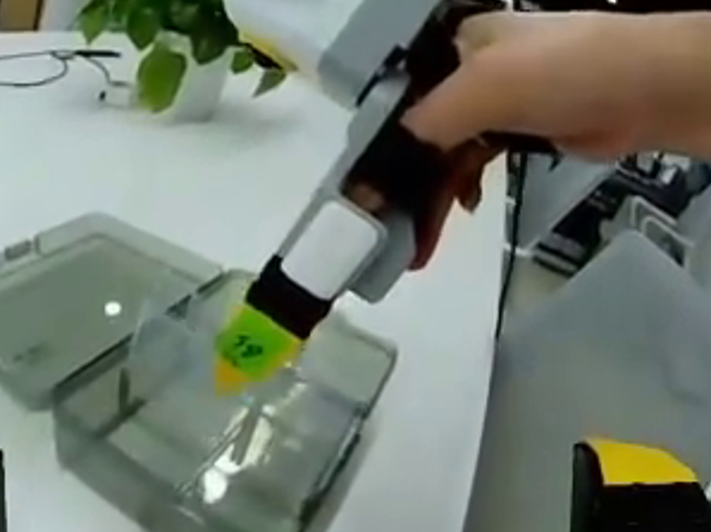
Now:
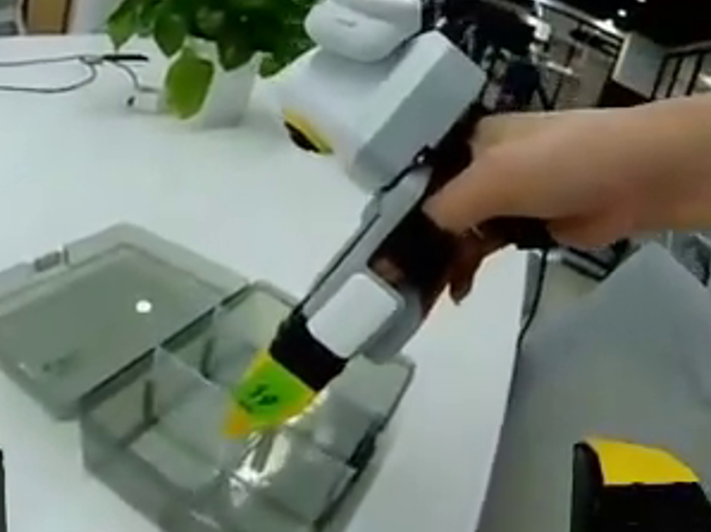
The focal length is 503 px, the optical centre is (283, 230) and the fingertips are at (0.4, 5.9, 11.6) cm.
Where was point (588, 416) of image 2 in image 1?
[567, 413]
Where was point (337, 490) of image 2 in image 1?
[323, 479]
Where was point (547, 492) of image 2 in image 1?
[535, 483]
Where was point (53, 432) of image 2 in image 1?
[25, 424]
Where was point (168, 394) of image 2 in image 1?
[144, 384]
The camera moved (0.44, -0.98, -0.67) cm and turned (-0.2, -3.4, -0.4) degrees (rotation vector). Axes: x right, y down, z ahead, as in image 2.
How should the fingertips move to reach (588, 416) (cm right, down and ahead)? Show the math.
Match in image 1: (567, 413)
Lens distortion: too large to triangulate
Estimated depth ≈ 27.0 cm
Right of the camera ≈ 20.1 cm
Down from the camera ≈ 12.3 cm
From the fingertips = (right, down, depth) - fingertips = (20.1, 12.3, 27.0) - (0.4, 5.9, 11.6) = (19.7, 6.4, 15.4) cm
Between the fingers? no
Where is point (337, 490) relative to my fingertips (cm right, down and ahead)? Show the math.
Match in image 1: (323, 479)
Lens distortion: too large to triangulate
Estimated depth ≈ 19.7 cm
Right of the camera ≈ 2.4 cm
Down from the camera ≈ 11.3 cm
From the fingertips = (right, down, depth) - fingertips = (2.4, 11.3, 19.7) - (0.4, 5.9, 11.6) = (2.0, 5.4, 8.1) cm
Between the fingers? no
